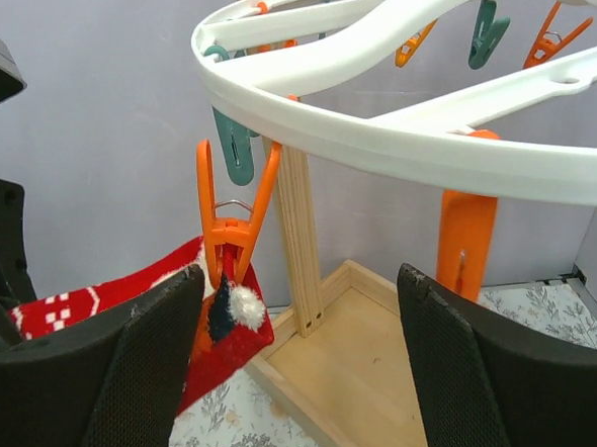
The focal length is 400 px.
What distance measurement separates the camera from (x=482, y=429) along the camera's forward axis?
7.9cm

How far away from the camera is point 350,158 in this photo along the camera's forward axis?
0.459 feet

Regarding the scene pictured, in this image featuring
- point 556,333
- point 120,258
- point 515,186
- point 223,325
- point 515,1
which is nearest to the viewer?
point 515,186

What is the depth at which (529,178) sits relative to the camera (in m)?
0.12

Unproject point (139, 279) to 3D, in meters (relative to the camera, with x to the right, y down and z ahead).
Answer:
(-0.069, 0.024, 0.172)

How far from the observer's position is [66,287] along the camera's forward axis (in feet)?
2.30

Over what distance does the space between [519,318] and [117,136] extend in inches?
25.22

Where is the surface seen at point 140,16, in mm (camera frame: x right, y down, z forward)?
(-181, -237, 451)

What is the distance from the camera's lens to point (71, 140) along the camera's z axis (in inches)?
21.21

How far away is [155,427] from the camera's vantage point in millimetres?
103

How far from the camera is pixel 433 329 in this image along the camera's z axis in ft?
0.35

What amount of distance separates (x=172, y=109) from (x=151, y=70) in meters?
0.05

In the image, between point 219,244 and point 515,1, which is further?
point 515,1

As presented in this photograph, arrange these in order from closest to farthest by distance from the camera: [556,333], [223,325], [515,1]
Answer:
[223,325] < [515,1] < [556,333]

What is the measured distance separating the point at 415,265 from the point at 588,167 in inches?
23.00

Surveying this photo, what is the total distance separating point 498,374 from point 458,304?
3.2cm

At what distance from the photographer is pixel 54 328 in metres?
0.16

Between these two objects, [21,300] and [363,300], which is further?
[363,300]

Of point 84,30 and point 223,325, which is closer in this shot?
point 223,325

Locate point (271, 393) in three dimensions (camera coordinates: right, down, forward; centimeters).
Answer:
(-3.5, 22.6, 52.6)

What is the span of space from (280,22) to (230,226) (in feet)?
0.46

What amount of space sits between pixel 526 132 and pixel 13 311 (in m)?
0.59

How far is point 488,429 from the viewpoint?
0.249ft
